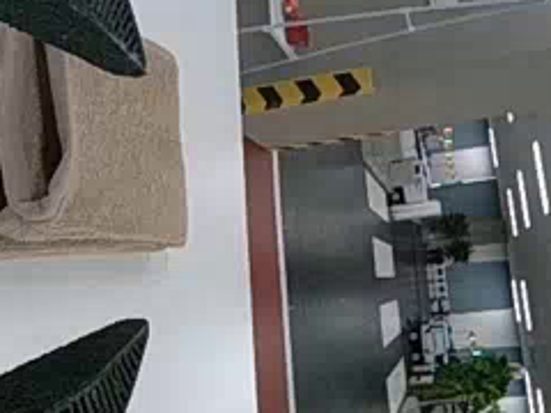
Operator: How much further from the lens than pixel (446, 42) is pixel (267, 278)?
Robot: 3.1 ft
Operator: what is distance of the towel at (125, 152) to the camera
Robot: 1.3 ft
Operator: What's the range from the camera to pixel (97, 258)?
Robot: 1.3 ft
Operator: Pixel (297, 365) is how far from the camera?
Robot: 11.0 ft
